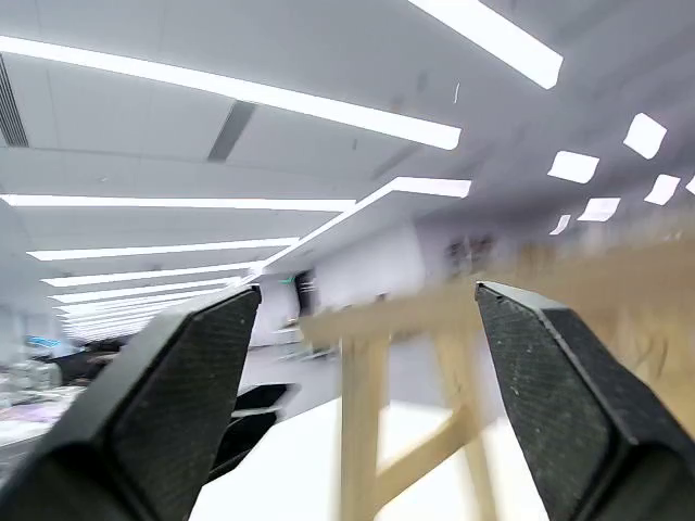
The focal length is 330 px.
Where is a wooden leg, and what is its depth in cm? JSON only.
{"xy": [365, 423], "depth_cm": 21.2}
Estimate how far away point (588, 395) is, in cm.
5.3
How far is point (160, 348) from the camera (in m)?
0.063
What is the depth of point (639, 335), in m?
0.110
